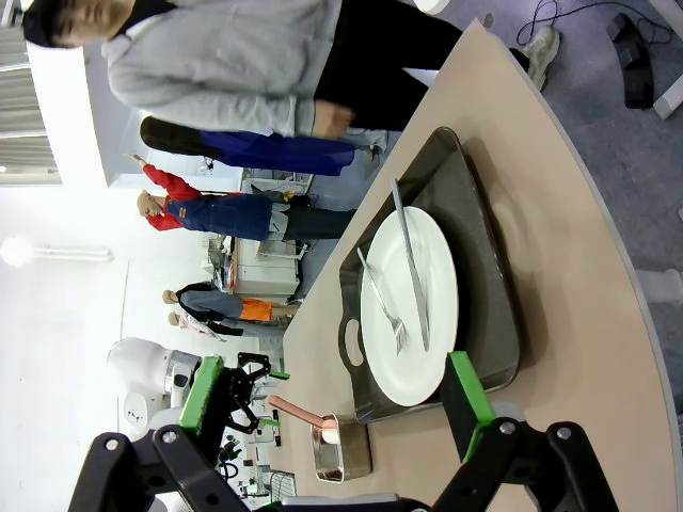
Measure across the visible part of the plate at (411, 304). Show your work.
Real size ≈ 25.0 cm
Opposite edges: (408, 207), (408, 405)
Apparent size = 405 − 207 = 198 px
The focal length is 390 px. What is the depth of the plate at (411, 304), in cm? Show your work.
Distance from the camera = focal length × real size / apparent size = 390 × 25.0 / 198 = 49.2 cm
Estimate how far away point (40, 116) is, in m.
3.123
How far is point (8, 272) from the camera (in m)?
4.028
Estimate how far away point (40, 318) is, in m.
4.021
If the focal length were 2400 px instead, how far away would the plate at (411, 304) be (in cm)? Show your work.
Distance from the camera = focal length × real size / apparent size = 2400 × 25.0 / 198 = 303.0 cm
